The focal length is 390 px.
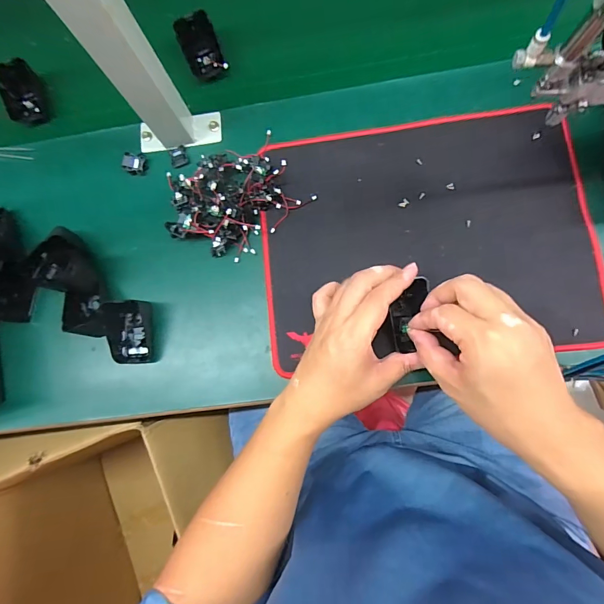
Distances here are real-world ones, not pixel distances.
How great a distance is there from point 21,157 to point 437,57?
54.5 cm

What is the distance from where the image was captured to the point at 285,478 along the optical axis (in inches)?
13.79

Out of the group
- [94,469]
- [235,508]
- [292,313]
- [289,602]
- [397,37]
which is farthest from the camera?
[94,469]

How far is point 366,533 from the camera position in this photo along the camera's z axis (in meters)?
0.347

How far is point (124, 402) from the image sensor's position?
43.6 cm

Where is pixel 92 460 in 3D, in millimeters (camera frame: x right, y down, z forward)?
(-457, 345, 849)

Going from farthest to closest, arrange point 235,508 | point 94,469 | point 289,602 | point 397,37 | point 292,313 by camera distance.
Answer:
point 94,469 → point 397,37 → point 292,313 → point 235,508 → point 289,602

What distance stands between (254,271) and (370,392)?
18.3 cm

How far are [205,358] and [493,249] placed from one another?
1.080 feet

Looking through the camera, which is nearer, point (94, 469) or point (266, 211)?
point (266, 211)

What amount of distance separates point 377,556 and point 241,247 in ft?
1.055

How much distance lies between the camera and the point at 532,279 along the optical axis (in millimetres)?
402

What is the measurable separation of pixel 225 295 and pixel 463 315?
24.9 cm

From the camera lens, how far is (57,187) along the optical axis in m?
0.467

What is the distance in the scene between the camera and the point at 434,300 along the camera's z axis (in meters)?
0.342

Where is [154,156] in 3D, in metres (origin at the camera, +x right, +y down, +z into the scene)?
(-0.175, -0.173, 0.462)

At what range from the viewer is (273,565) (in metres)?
0.353

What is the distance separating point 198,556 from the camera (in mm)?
335

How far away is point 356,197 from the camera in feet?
1.429

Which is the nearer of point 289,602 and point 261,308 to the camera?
point 289,602

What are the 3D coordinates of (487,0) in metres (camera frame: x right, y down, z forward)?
(0.227, -0.370, 0.477)

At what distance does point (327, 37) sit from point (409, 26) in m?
0.109

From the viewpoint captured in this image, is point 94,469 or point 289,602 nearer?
point 289,602
